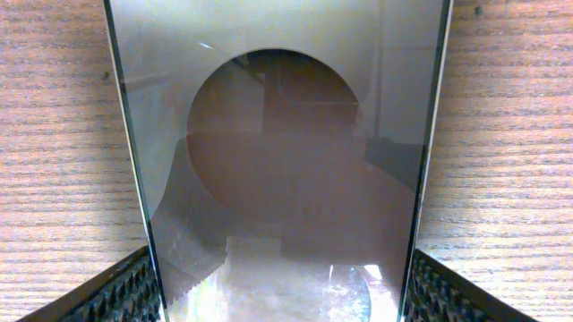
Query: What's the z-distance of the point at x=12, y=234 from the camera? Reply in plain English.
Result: About 9.5 centimetres.
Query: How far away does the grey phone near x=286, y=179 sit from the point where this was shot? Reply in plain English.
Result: Estimated at 8.0 centimetres.
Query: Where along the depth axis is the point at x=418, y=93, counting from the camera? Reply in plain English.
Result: About 7.2 centimetres.
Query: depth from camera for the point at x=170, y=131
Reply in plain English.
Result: The point at x=170, y=131 sits about 7.6 centimetres away.
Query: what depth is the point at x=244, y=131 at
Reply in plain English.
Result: That's 7.6 centimetres.
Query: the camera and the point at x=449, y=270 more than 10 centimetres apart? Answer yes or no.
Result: no
